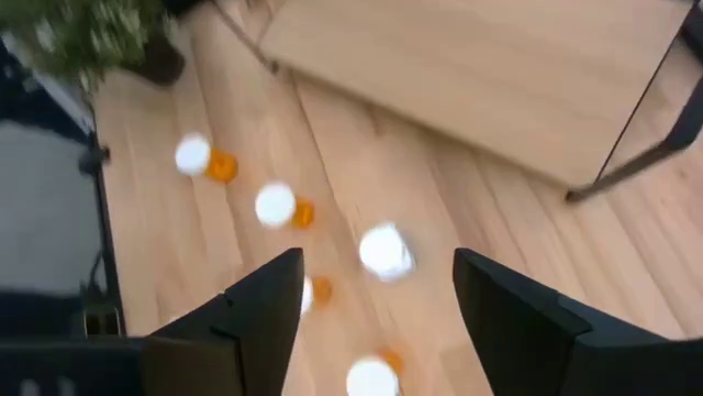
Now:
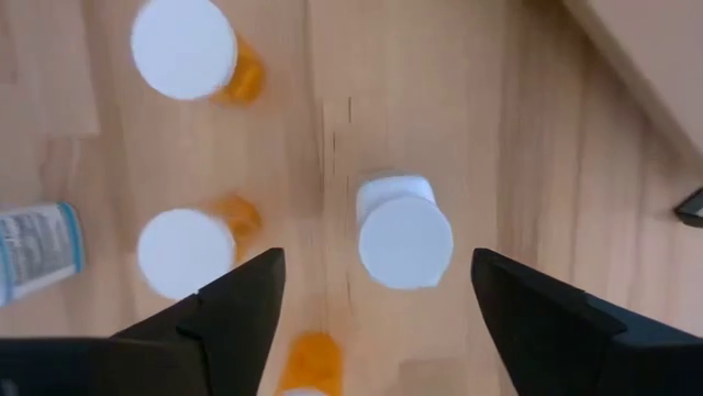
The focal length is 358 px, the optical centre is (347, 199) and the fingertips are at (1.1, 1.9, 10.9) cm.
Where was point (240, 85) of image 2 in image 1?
[302, 215]
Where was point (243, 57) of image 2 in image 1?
[301, 203]
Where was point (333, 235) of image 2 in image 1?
[371, 284]
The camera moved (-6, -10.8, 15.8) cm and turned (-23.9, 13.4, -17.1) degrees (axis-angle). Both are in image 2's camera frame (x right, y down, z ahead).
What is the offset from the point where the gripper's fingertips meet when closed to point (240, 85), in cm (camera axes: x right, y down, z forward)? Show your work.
Same point in image 1: (302, 215)
Lens distortion: small
With the camera's turn undone = (302, 215) rotated by (23.9, -13.4, 17.1) degrees = (226, 26)
Disparity in y = 26 - 85 = -59 px
Pixels from centre = 26 - 199 = -173 px
Depth = (focal length * move down - pixels from centre * move ahead) / disparity = (358 * (-10.8) - (-173) * 15.8) / (-59) = (-3866.4 - (-2733.4)) / (-59) = -1133 / (-59) = 19.2 cm
Right of the camera = (x - centre x) * depth / focal length = (240 - 347) * 19.2 / 358 = -5.7 cm
Down from the camera = (y - centre y) * depth / focal length = (85 - 199) * 19.2 / 358 = -6.1 cm
From the fingertips = (right, down, depth) - fingertips = (-5.7, -6.1, 19.2) - (1.1, 1.9, 10.9) = (-6.8, -8.0, 8.3) cm
If I closed now, would that point be between the fingertips? no
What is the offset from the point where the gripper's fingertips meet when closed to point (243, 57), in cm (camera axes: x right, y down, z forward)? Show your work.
Same point in image 1: (301, 203)
Lens distortion: small
With the camera's turn undone = (301, 203) rotated by (23.9, -13.4, 17.1) degrees = (228, 11)
Disparity in y = 11 - 57 = -46 px
Pixels from centre = 11 - 199 = -188 px
Depth = (focal length * move down - pixels from centre * move ahead) / disparity = (358 * (-10.8) - (-188) * 15.8) / (-46) = (-3866.4 - (-2970.4)) / (-46) = -896 / (-46) = 19.5 cm
Right of the camera = (x - centre x) * depth / focal length = (243 - 347) * 19.5 / 358 = -5.7 cm
Down from the camera = (y - centre y) * depth / focal length = (57 - 199) * 19.5 / 358 = -7.7 cm
From the fingertips = (right, down, depth) - fingertips = (-5.7, -7.7, 19.5) - (1.1, 1.9, 10.9) = (-6.8, -9.6, 8.6) cm
If I closed now, would that point be between the fingertips? no
